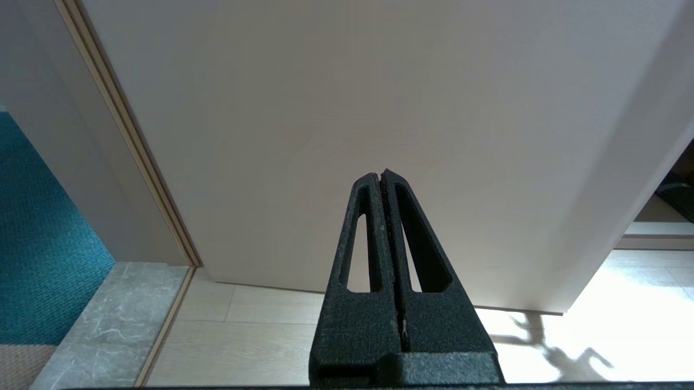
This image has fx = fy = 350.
Input: Which lies at a shorter distance from the camera: the spot at pixel <574, 366> or the spot at pixel <660, 287>? Use a full sentence.
Output: From the camera's viewpoint, the closer of the spot at pixel <574, 366> and the spot at pixel <660, 287> is the spot at pixel <574, 366>.
Input: does the spot at pixel <132, 148> sit further than 100 centimetres away from the lens
Output: no
Input: camera to the spot at pixel <64, 325> distance pls
Use a full sentence.
Output: The picture puts the spot at pixel <64, 325> at a depth of 89.1 centimetres.
Input: For the log: distance between the spot at pixel <132, 148> and the spot at pixel <574, 366>? Use a full sentence.
Output: The vector from the spot at pixel <132, 148> to the spot at pixel <574, 366> has a length of 107.0 centimetres.
Input: Please tell me the depth of the spot at pixel <500, 109> as seen from the camera. Use a full sentence.
Output: From the viewpoint of this photo, the spot at pixel <500, 109> is 54.5 centimetres away.
Input: What depth would a depth sensor at the camera report for the spot at pixel <667, 75>? Use a full sentence.
Output: In camera coordinates, the spot at pixel <667, 75> has a depth of 48.5 centimetres.
Input: Measure the straight-line distance from the spot at pixel <500, 109> to the spot at pixel <64, 325>. Use a full sentence.
Output: From the spot at pixel <500, 109> to the spot at pixel <64, 325> it is 111.7 centimetres.
